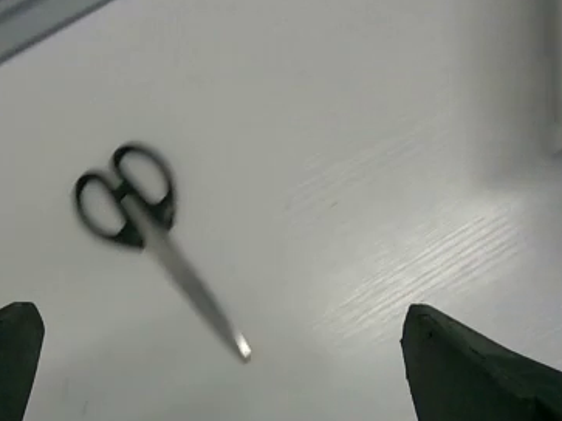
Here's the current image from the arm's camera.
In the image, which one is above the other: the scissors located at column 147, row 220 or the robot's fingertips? the scissors located at column 147, row 220
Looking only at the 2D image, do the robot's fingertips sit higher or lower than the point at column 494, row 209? lower
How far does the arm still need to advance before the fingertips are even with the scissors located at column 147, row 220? about 0.175 m
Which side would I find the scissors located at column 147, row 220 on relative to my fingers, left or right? left
